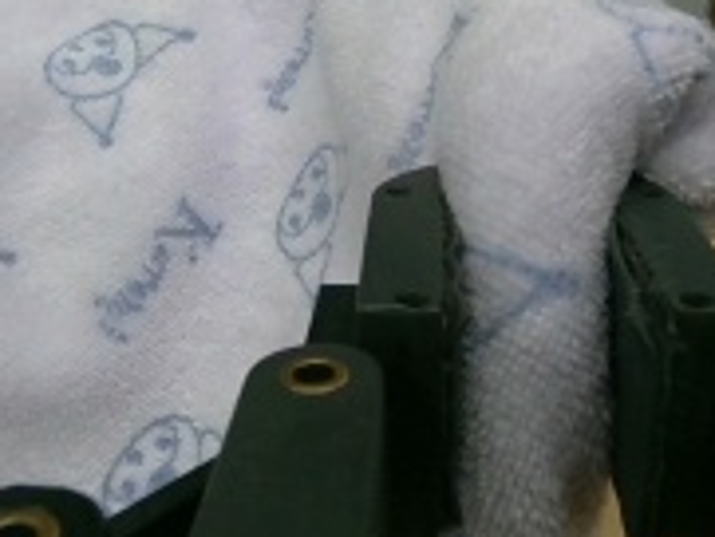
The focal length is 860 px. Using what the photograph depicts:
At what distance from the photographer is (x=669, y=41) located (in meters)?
0.090

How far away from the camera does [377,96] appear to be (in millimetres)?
125

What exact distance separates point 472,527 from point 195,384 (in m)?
0.059

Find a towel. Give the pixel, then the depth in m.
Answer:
(61, 167), 0.149 m

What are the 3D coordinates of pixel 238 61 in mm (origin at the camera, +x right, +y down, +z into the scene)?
(-22, -39, 160)

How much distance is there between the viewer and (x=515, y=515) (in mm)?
87

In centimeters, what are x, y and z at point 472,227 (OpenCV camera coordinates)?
(1.2, -0.5, 9.2)

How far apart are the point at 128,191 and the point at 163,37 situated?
0.035 metres

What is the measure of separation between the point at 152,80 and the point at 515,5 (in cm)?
8.1

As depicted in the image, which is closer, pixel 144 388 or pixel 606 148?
pixel 606 148

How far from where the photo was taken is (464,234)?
0.306 feet

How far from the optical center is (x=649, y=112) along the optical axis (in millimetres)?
90

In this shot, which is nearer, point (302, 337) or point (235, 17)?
point (302, 337)

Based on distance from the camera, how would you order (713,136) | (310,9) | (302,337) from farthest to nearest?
(310,9)
(302,337)
(713,136)

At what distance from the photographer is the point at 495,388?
88mm

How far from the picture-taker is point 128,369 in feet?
0.446

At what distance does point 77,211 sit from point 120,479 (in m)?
0.044

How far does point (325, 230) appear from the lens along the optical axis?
13.8 cm
